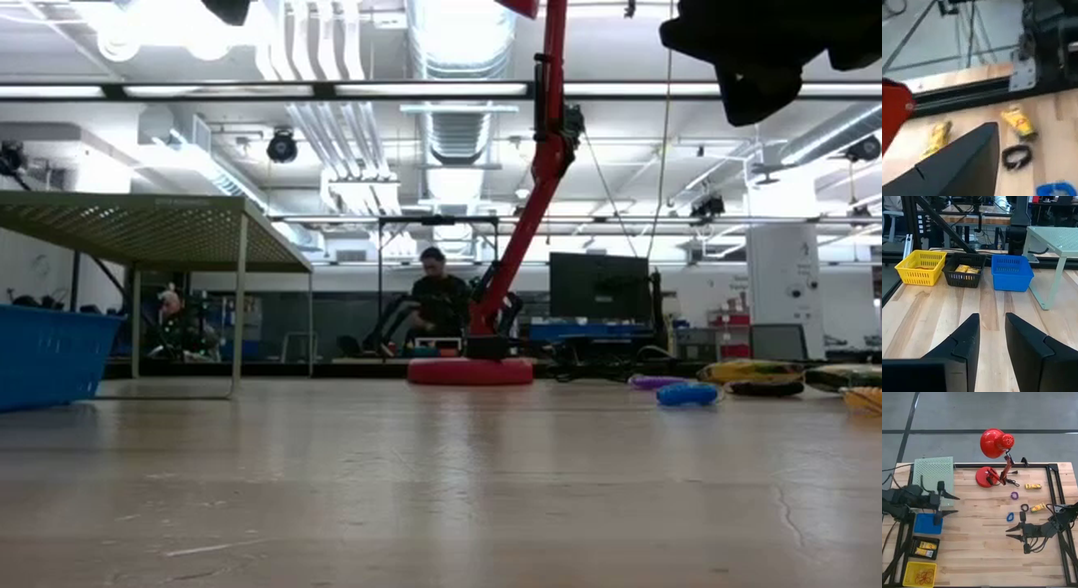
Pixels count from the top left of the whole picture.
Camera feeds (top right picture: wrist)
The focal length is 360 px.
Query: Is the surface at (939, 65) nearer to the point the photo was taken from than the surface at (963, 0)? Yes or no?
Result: no
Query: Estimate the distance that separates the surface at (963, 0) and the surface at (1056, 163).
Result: 0.71m
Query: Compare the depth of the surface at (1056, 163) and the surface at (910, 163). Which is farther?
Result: the surface at (910, 163)
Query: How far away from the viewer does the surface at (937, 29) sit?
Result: 4.05m
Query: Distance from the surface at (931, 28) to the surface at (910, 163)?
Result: 3.62m
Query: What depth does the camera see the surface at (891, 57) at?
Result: 3.71m
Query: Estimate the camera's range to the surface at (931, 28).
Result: 4.13m
